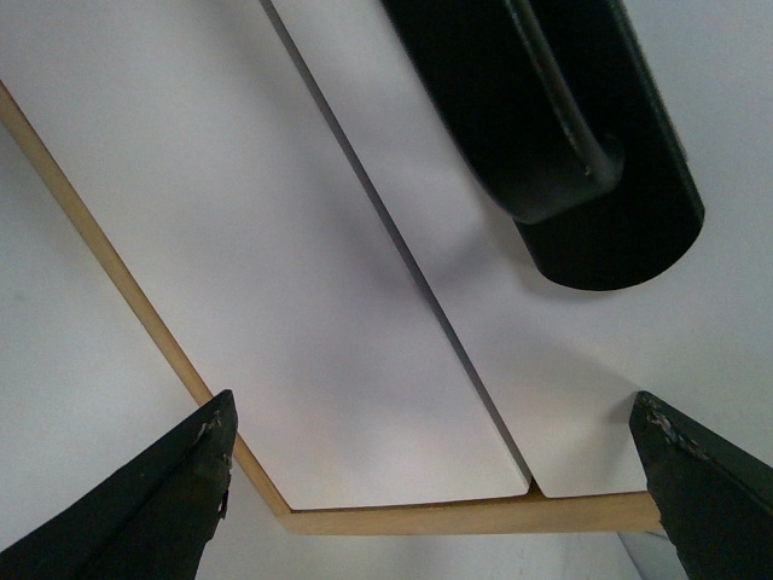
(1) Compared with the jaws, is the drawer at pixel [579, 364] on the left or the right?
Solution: right
